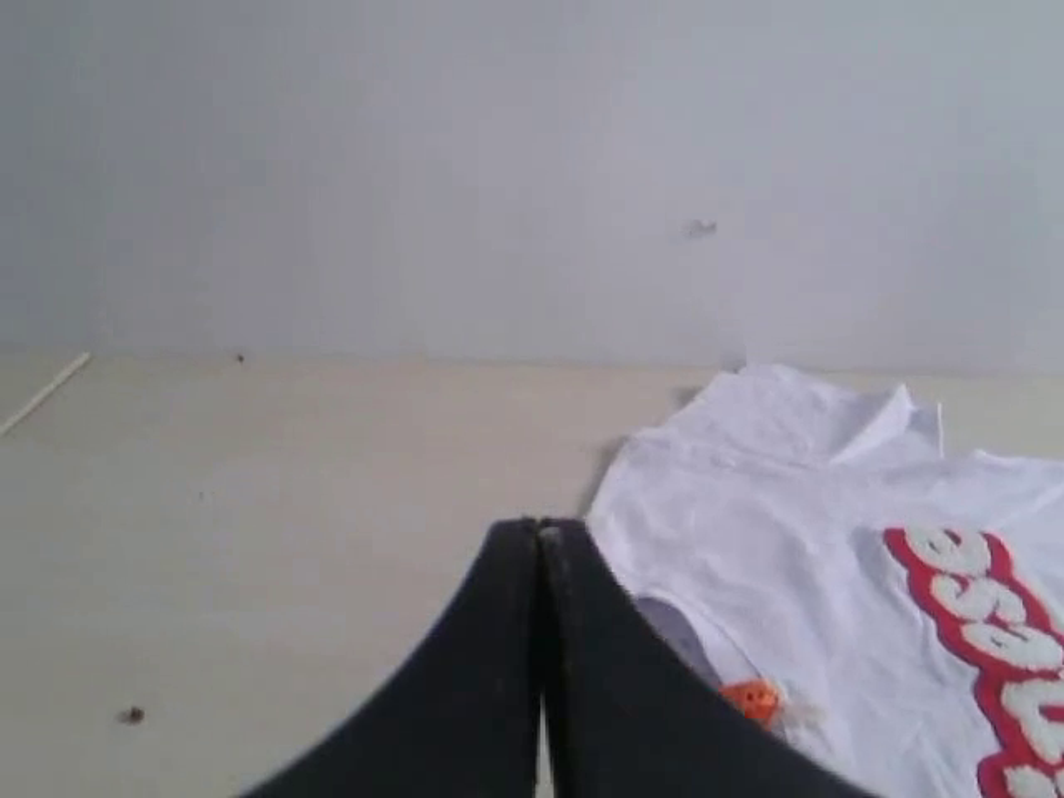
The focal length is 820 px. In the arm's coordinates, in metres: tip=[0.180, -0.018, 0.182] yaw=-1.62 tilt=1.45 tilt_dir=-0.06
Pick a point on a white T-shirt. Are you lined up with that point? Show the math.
White T-shirt: pixel (788, 507)
Where the gripper would land if lowered vertically: below the image
Error right in the image: about 0.179 m
Error up in the image: about 0.334 m
Image right, in the arm's axes = (cos(yaw), sin(yaw)) = (cos(-1.62), sin(-1.62)) = (-0.049, -0.999)
Image up, in the arm's axes = (-sin(yaw), cos(yaw)) = (0.999, -0.049)
Move = error right * image right + error up * image up = 0.179 * (-0.049, -0.999) + 0.334 * (0.999, -0.049) = (0.325, -0.195) m
New position = tip + move = (0.180, -0.018) + (0.325, -0.195) = (0.505, -0.213) m
Distance to move = sqrt(0.325^2 + (-0.195)^2) = 0.379 m
Lined up (within 0.02 m)? 0.379 >= 0.02, so no
